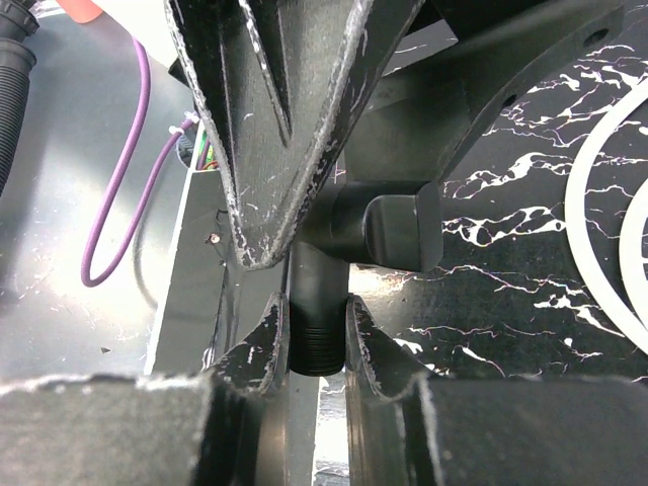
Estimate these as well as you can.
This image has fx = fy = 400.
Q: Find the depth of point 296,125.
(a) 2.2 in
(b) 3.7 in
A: (b)
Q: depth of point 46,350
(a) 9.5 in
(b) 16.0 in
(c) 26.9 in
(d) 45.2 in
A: (b)
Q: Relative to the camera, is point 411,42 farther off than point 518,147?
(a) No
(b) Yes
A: (b)
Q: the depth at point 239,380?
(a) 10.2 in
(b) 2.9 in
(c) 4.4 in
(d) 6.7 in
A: (b)
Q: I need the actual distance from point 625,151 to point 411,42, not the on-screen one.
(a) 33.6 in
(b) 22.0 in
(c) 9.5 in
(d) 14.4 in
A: (c)
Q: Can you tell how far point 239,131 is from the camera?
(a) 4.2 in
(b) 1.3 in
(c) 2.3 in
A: (a)
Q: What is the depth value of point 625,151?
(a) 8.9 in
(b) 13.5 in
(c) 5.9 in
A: (b)
